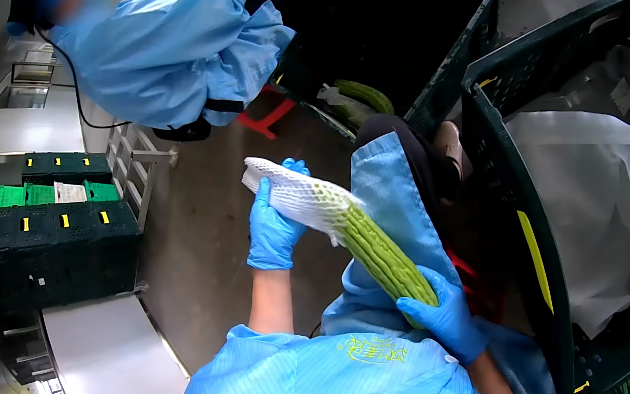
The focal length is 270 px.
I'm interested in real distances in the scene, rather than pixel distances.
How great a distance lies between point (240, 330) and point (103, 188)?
2159 millimetres

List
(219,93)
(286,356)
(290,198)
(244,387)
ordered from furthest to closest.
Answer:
(219,93), (290,198), (286,356), (244,387)

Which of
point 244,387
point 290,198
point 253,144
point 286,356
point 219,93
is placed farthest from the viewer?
point 253,144

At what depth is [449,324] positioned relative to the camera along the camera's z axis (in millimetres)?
281

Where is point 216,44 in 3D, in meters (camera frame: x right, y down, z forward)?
(-0.221, -0.357, 0.519)

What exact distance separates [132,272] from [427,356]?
2.049 m

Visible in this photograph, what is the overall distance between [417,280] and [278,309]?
0.208 meters

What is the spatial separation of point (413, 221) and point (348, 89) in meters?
0.605

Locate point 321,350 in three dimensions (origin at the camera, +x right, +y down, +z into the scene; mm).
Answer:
(8, 152, 237)

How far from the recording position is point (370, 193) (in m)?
0.381

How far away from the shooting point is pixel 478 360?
0.267m

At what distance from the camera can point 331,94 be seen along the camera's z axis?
2.764 feet

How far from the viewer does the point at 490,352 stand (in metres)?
0.279

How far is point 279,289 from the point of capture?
391 mm

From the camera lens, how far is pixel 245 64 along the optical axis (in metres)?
0.615

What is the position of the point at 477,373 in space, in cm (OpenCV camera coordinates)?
(23.0, 23.6, 26.1)

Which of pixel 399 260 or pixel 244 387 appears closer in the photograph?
pixel 244 387

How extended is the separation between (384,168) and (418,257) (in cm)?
13.3

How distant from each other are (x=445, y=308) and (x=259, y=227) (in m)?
0.294

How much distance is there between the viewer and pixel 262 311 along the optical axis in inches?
14.89

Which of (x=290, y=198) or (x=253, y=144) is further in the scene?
(x=253, y=144)

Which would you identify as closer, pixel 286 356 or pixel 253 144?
pixel 286 356

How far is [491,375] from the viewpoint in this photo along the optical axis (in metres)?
0.255
